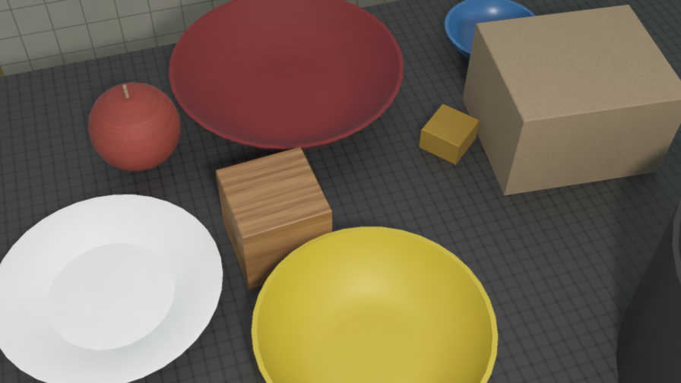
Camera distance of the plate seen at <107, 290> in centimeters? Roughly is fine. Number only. 52
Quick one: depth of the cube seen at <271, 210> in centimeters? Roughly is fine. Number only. 50
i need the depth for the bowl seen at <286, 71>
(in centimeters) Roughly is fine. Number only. 66
